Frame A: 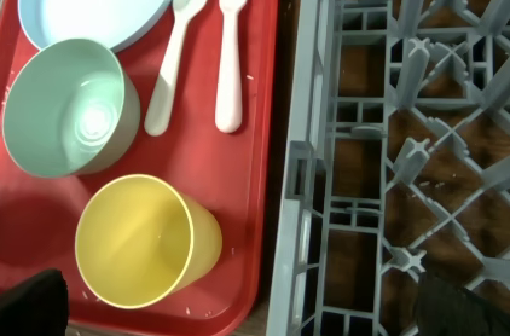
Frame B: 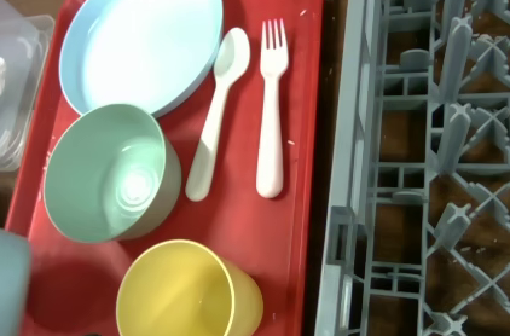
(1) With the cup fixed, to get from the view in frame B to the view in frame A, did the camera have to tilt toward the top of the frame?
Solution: no
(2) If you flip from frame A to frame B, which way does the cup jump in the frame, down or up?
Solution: down
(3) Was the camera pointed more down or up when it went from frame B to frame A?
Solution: down
